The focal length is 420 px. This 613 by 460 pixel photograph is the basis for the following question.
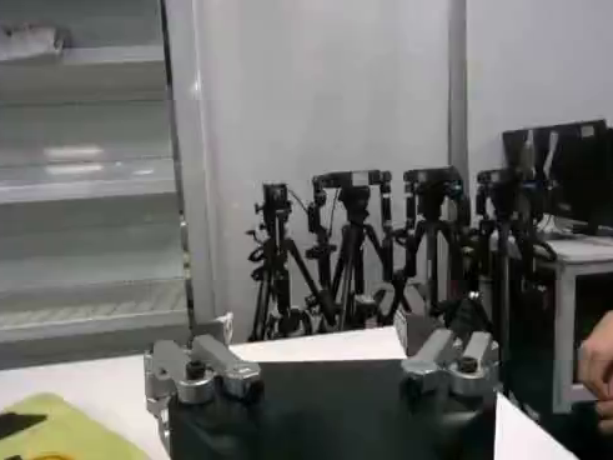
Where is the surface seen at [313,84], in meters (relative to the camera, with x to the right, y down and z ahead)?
(0.030, -0.591, 1.693)

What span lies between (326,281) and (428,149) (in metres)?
0.85

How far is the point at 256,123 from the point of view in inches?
65.52

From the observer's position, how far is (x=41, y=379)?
2.121 feet

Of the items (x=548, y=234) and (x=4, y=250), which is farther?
(x=548, y=234)

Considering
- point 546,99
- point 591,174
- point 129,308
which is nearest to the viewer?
point 129,308

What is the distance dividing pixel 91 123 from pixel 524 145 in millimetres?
1640

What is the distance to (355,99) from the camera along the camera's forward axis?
1730 millimetres

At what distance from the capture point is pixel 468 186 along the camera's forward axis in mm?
1825

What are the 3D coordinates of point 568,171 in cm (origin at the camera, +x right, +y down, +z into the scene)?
(93.9, -20.8, 146.9)

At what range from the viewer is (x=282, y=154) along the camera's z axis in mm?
1694

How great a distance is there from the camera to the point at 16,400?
58.4cm

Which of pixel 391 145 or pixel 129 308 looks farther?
pixel 391 145

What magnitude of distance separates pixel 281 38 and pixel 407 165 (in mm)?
738

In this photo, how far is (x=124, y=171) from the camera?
1474mm

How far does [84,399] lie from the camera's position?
57.8 cm

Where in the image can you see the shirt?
(60,431)

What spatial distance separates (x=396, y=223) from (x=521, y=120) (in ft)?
2.58
